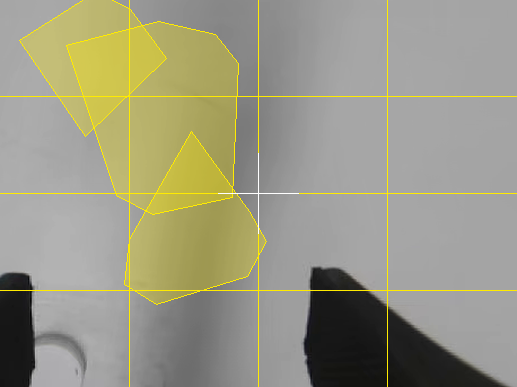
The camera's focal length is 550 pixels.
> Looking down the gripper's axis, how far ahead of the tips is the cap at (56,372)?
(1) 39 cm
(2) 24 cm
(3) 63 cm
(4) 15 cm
(4) 15 cm
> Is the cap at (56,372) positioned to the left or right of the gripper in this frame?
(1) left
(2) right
(1) left
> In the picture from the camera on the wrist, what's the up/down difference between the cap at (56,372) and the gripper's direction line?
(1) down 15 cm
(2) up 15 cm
(1) down 15 cm
